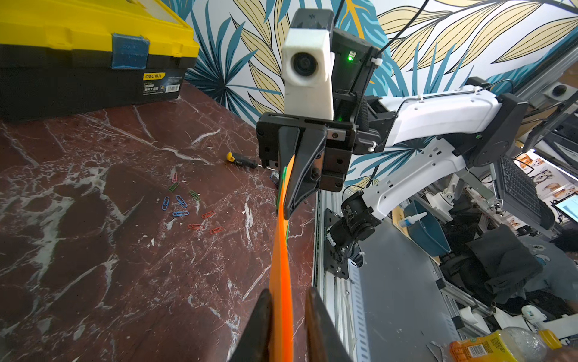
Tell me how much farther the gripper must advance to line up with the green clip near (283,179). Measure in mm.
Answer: 88
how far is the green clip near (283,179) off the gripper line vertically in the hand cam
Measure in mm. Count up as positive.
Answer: 13
